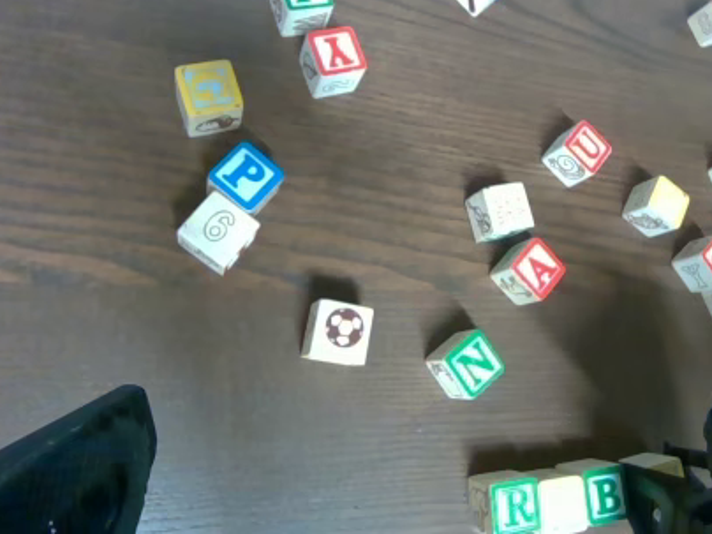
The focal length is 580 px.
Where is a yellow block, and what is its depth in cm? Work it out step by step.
Position in the image: (207, 87)
Endpoints: (179, 93), (237, 84)
Span in the image = sqrt((237 - 179)^2 + (93 - 84)^2) = 59 px
Physical span: about 3.0 cm
Depth = focal length * physical span / span in the image = 580 * 3.0 / 59 = 29.5 cm
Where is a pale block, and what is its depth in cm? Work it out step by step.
Position in the image: (341, 321)
Endpoints: (307, 327), (368, 338)
Span in the image = sqrt((368 - 307)^2 + (338 - 327)^2) = 62 px
Physical span: about 3.3 cm
Depth = focal length * physical span / span in the image = 580 * 3.3 / 62 = 30.9 cm
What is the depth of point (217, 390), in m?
0.30
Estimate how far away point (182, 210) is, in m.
0.32
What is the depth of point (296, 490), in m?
0.30
